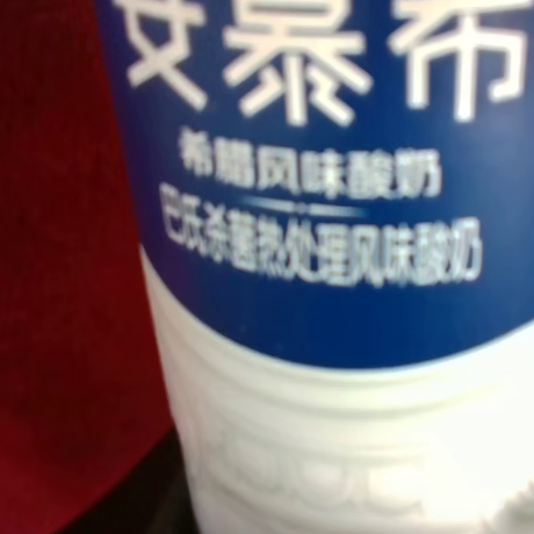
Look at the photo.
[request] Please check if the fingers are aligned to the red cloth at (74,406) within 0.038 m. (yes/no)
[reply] No
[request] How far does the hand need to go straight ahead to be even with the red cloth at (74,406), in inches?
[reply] In the pointing direction, the distance still to close between the jaws and the red cloth at (74,406) is 1.8 in.
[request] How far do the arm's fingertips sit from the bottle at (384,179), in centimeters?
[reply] The bottle at (384,179) sits 7.4 cm from the gripper's fingertips.
